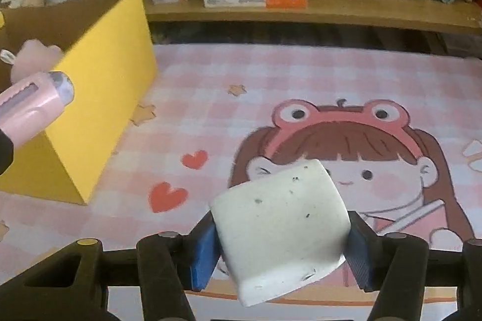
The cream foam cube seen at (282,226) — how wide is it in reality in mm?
Roughly 46 mm.
